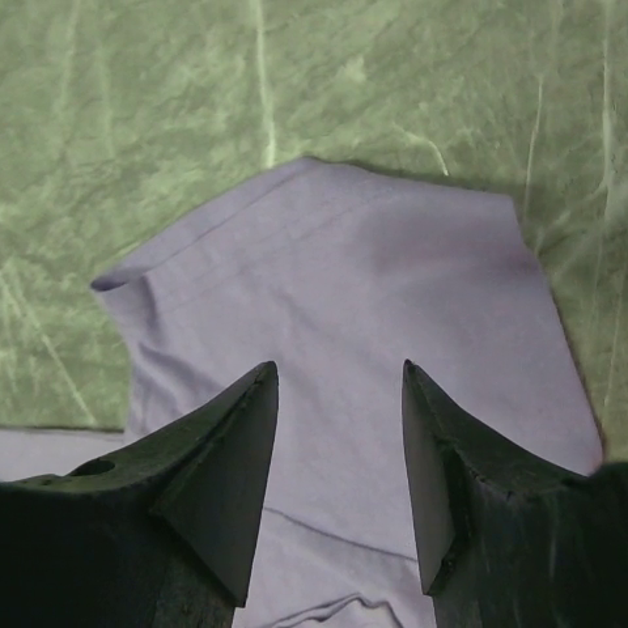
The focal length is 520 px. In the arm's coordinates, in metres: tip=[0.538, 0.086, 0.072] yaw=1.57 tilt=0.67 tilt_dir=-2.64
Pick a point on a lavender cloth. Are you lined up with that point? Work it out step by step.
Lavender cloth: pixel (332, 271)
Spot straight below the gripper: (393, 320)
Error right in the image ≈ -0.024 m
Error up in the image ≈ 0.018 m
Image right, in the arm's axes = (cos(yaw), sin(yaw)) = (cos(1.57), sin(1.57)) = (0.001, 1.000)
Image up, in the arm's axes = (-sin(yaw), cos(yaw)) = (-1.000, 0.001)
Move = error right × image right + error up × image up = -0.024 × (0.001, 1.000) + 0.018 × (-1.000, 0.001) = (-0.018, -0.024) m
New position = tip + move = (0.538, 0.086) + (-0.018, -0.024) = (0.520, 0.062) m
Distance to move = √((-0.018)² + (-0.024)²) = 0.030 m
Lined up (within 0.02 m)? 0.030 ≥ 0.02, so no
